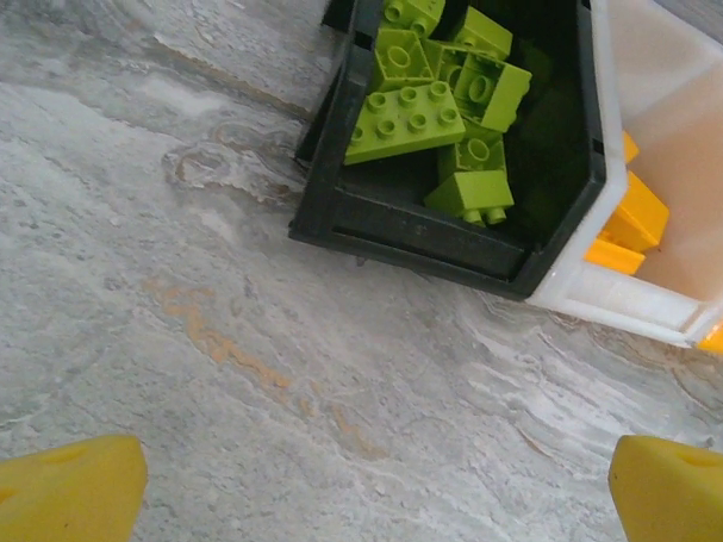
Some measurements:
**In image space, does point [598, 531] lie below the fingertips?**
yes

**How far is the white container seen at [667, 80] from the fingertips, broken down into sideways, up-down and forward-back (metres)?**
right by 0.189 m, up by 0.063 m, forward by 0.263 m

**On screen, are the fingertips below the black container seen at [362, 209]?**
yes

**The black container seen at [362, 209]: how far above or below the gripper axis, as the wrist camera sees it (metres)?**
up by 0.019 m

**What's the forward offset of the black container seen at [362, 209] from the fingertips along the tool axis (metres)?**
0.114 m

